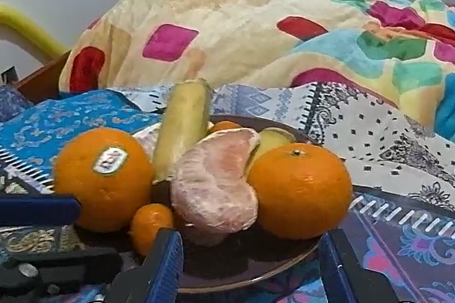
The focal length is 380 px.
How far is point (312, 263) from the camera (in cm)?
23.0
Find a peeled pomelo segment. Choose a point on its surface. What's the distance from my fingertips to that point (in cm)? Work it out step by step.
Where the fingertips would meet: pixel (250, 253), depth: about 12.9 cm
Peeled pomelo segment: pixel (213, 196), depth: about 20.1 cm
Forward = object depth - fingertip depth = 20.1 - 12.9 = 7.2 cm
Right of the fingertips: about -1.9 cm
Down from the fingertips: about -1.1 cm
Straight-line distance = sqrt(forward^2 + right^2 + down^2) = sqrt(7.2^2 + (-1.9)^2 + (-1.1)^2) = 7.5 cm
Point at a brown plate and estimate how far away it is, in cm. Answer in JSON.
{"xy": [250, 255], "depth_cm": 22.7}
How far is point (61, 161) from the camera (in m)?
0.219
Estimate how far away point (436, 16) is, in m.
0.854
